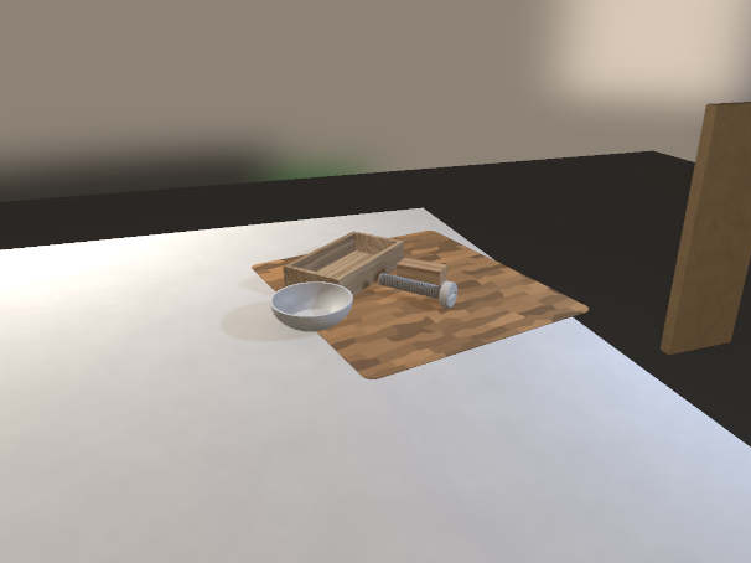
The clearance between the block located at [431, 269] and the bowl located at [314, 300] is 11 centimeters.
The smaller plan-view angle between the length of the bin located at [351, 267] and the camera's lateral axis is 58 deg.
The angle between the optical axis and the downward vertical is 66 deg.
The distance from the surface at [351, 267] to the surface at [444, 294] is 21 centimeters.
